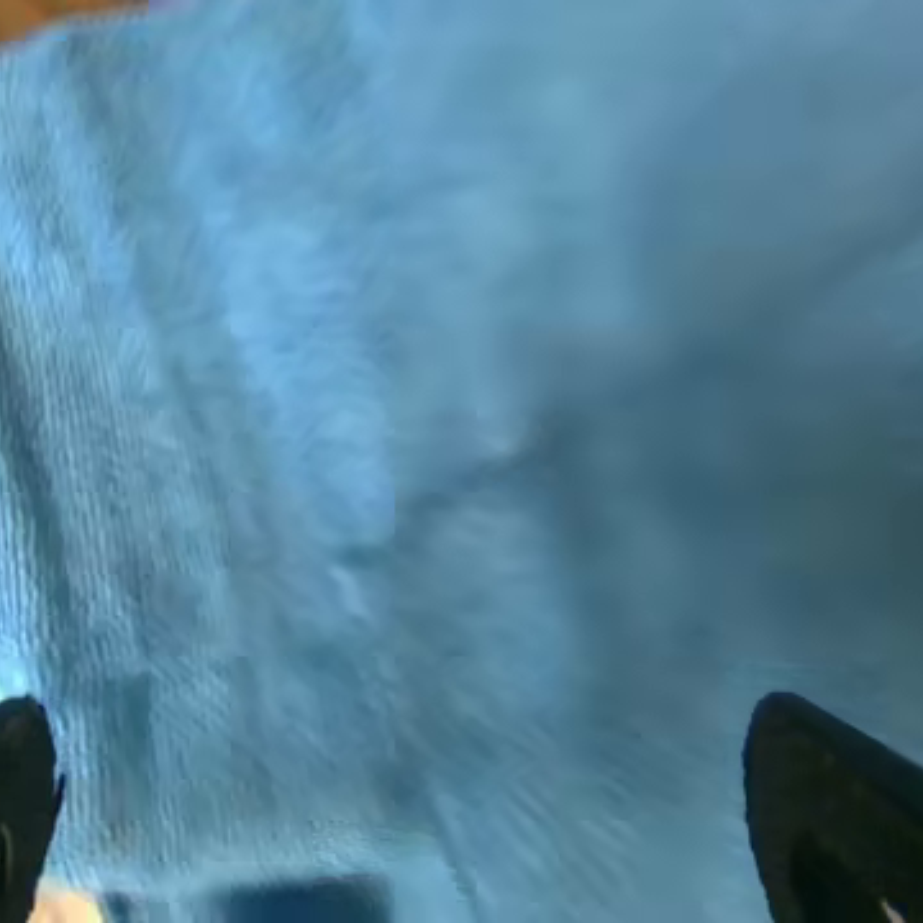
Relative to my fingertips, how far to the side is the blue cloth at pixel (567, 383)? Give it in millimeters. right by 38 mm
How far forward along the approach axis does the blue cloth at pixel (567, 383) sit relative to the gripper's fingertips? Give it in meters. 0.098 m
